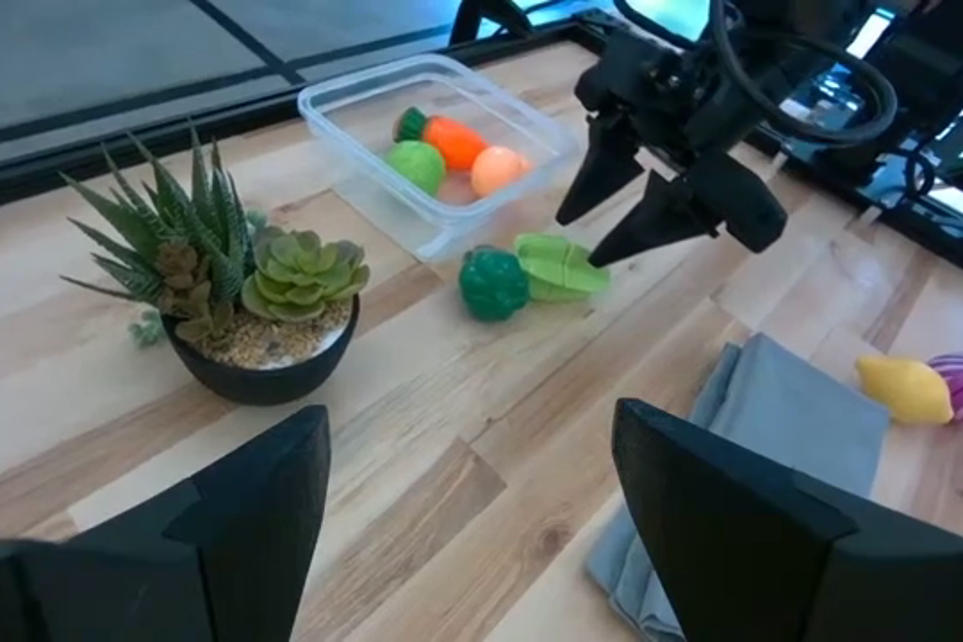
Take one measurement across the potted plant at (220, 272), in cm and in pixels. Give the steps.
Real size ≈ 13.6 cm
Edge pixels: (113, 197), (339, 356)
Size in the image = √((339 - 113)² + (356 - 197)²) = 276 px
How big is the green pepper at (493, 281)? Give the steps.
Real size ≈ 4.8 cm
Edge pixels: (493, 248), (493, 320)
Size in the image = 320 - 248 = 72 px
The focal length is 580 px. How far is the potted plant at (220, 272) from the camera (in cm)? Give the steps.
Depth = focal length × real size / size in the image = 580 × 13.6 / 276 = 28.6 cm
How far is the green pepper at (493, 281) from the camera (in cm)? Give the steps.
Depth = focal length × real size / size in the image = 580 × 4.8 / 72 = 38.7 cm
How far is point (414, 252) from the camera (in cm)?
43.7
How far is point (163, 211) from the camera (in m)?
0.275
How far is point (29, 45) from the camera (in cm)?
206.1
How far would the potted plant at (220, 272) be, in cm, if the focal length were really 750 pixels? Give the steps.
Depth = focal length × real size / size in the image = 750 × 13.6 / 276 = 37.0 cm
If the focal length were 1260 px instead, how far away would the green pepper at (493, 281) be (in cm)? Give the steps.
Depth = focal length × real size / size in the image = 1260 × 4.8 / 72 = 84.0 cm
